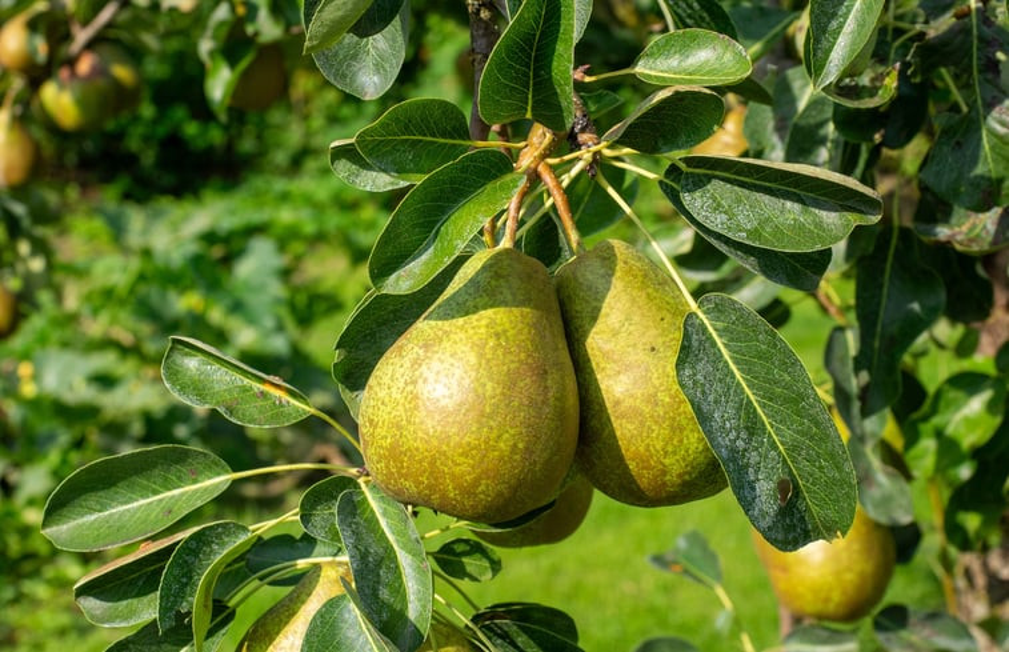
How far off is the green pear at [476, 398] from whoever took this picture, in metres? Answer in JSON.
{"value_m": 0.576}
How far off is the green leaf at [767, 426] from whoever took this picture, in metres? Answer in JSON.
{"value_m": 0.590}
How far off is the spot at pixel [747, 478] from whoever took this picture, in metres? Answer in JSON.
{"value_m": 0.582}
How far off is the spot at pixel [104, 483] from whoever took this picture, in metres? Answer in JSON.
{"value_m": 0.649}
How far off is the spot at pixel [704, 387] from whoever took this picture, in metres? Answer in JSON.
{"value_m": 0.590}
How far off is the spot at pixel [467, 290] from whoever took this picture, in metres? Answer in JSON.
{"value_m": 0.612}
